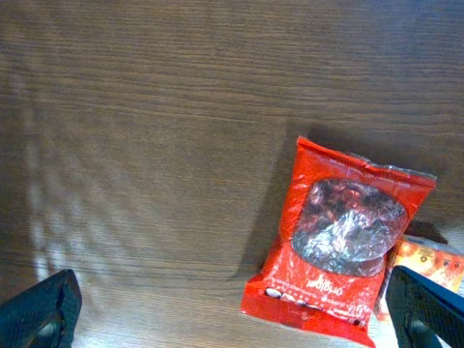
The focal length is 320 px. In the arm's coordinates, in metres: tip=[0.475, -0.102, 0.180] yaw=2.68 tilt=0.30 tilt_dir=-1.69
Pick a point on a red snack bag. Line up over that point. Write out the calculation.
Red snack bag: at (354, 201)
Spot straight below the gripper: (257, 175)
Error right in the image ≈ 0.078 m
Error up in the image ≈ -0.013 m
Image right, in the arm's axes = (cos(yaw), sin(yaw)) = (cos(2.68), sin(2.68)) = (-0.895, 0.445)
Image up, in the arm's axes = (-sin(yaw), cos(yaw)) = (-0.445, -0.895)
Move = error right × image right + error up × image up = 0.078 × (-0.895, 0.445) + (-0.013) × (-0.445, -0.895) = (-0.064, 0.046) m
New position = tip + move = (0.475, -0.102) + (-0.064, 0.046) = (0.411, -0.056) m
Distance to move = √((-0.064)² + 0.046²) = 0.079 m
Lined up to begin with (within 0.02 m)? 0.079 ≥ 0.02, so no
